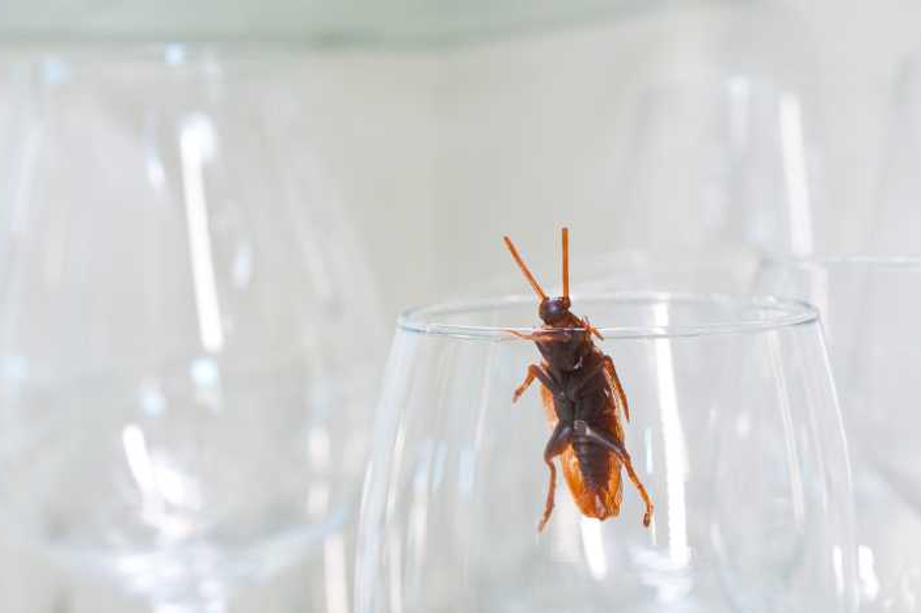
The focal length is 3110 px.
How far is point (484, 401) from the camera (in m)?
0.45
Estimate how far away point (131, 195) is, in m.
0.66
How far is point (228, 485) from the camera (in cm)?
67.0
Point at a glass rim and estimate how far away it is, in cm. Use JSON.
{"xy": [615, 297], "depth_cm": 47.2}
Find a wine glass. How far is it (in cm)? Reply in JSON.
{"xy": [168, 330], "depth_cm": 66.9}
